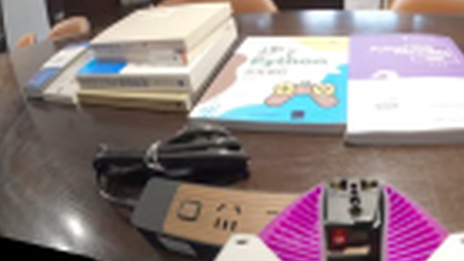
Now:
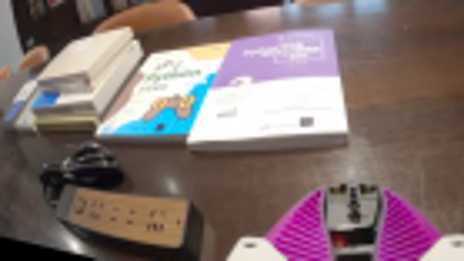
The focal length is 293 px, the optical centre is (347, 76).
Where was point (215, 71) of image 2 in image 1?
[346, 63]
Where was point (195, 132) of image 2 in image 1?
[351, 122]
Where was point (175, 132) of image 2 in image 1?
[321, 120]
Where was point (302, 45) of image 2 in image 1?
[431, 48]
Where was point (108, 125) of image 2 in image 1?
[209, 106]
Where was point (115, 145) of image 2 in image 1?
[222, 132]
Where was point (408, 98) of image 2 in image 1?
out of view
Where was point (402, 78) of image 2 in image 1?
out of view
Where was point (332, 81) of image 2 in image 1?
out of view
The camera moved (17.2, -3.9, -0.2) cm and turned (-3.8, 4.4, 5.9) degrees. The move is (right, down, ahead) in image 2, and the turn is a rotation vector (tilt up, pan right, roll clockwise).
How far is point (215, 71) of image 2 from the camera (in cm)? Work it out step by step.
Same point in image 1: (346, 63)
Lens distortion: too large to triangulate
Depth by eye ≈ 43.3 cm
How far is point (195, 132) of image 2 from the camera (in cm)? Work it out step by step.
Same point in image 1: (351, 122)
Lens distortion: too large to triangulate
Depth by eye ≈ 31.6 cm
